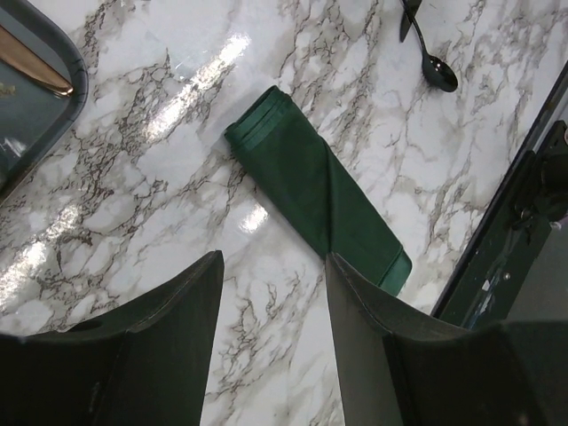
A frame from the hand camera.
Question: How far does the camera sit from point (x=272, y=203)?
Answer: 0.335 m

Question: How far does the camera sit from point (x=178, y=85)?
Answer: 0.291 m

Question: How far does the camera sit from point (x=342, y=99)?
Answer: 0.370 m

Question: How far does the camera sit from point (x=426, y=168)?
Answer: 0.434 m

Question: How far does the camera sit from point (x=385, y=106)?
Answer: 0.399 m

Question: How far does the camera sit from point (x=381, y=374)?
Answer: 0.062 m

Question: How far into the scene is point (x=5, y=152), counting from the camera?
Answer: 0.234 m

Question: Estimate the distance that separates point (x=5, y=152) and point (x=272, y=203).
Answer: 0.207 m

